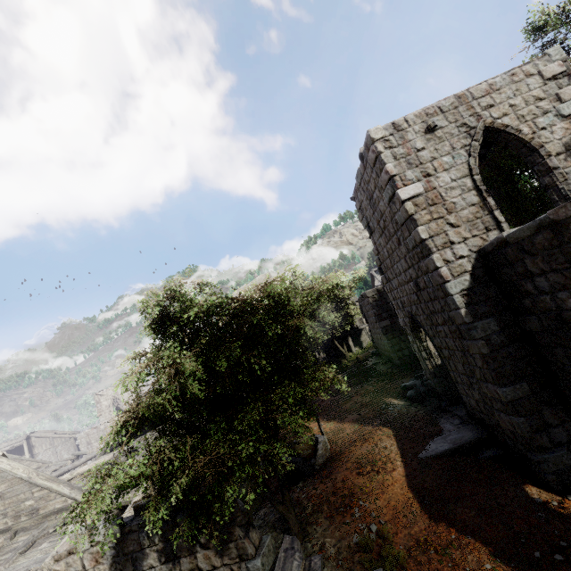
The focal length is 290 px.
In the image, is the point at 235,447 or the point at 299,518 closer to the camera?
the point at 235,447

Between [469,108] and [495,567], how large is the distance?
11179 millimetres

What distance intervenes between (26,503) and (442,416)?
17.2 m

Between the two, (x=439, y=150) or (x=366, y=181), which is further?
(x=366, y=181)

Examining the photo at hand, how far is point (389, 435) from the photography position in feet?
34.0

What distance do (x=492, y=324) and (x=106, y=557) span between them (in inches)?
432

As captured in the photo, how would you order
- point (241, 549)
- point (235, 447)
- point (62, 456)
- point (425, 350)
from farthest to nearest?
point (62, 456) → point (425, 350) → point (241, 549) → point (235, 447)

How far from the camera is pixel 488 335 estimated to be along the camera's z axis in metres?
7.37

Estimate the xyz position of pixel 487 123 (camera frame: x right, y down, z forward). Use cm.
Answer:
(580, -464, 819)

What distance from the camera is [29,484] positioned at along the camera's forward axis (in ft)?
38.5

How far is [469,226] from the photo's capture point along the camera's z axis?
785 cm

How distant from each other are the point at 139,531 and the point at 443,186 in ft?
38.5

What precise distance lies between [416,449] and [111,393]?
4530 centimetres

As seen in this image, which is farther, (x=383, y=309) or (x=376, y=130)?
(x=383, y=309)

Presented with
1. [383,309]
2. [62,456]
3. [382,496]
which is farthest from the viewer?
[62,456]

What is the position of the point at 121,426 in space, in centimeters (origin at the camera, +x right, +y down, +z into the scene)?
(-356, 306, 621)

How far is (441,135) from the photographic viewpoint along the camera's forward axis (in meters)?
8.35

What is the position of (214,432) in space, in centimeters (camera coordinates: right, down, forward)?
(-168, 348, 676)

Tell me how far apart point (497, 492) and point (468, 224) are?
6.80 metres

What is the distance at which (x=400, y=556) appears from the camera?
6.30 metres

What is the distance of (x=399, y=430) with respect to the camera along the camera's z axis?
35.2 feet

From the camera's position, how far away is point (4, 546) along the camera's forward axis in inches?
437

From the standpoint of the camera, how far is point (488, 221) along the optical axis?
25.6 ft
